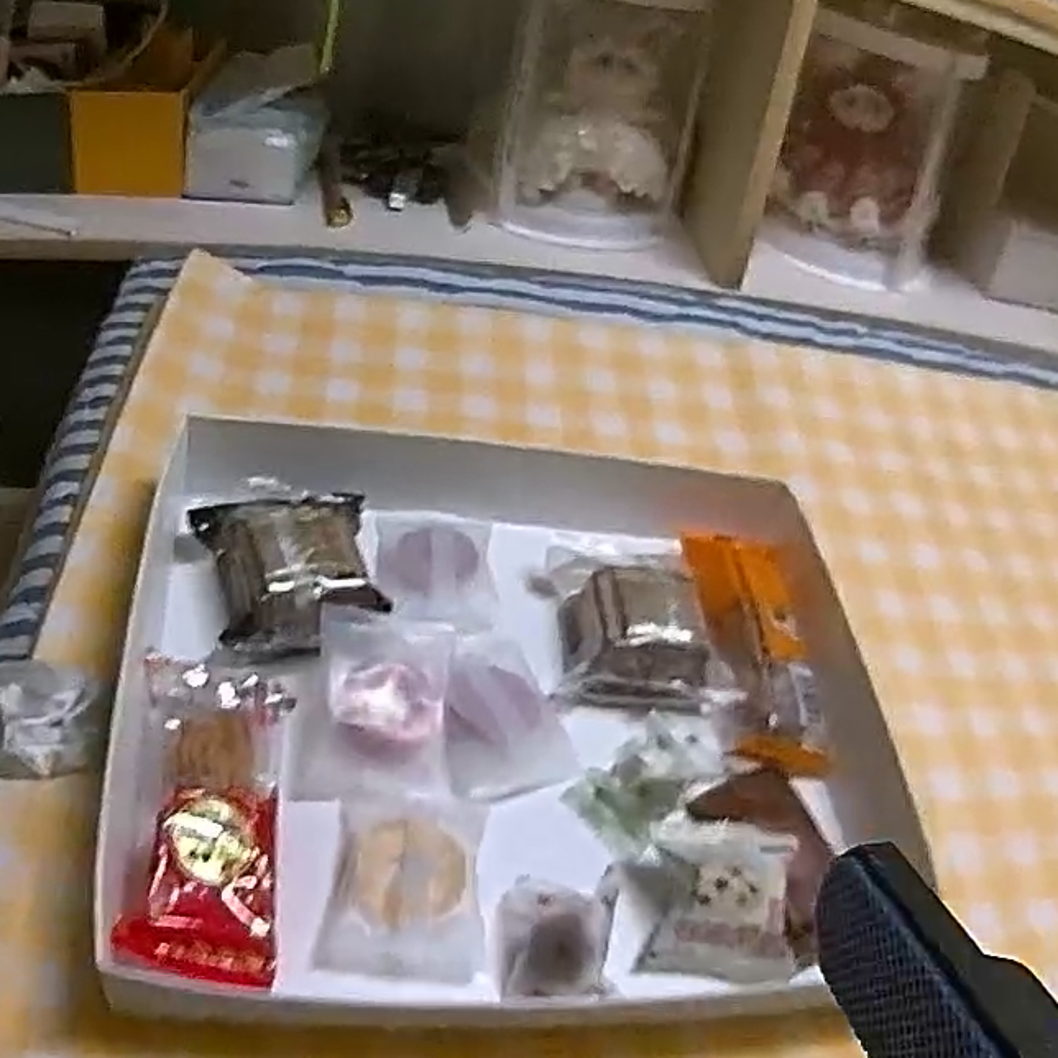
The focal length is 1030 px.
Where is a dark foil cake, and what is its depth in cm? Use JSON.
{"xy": [281, 561], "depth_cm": 45.4}
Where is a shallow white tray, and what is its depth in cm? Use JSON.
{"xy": [207, 441], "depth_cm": 49.6}
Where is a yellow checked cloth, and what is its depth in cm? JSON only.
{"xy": [1045, 585], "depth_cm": 57.0}
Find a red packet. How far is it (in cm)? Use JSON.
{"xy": [206, 881], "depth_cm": 34.9}
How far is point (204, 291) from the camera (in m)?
0.615
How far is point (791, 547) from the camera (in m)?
0.515
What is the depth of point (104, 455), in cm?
51.4
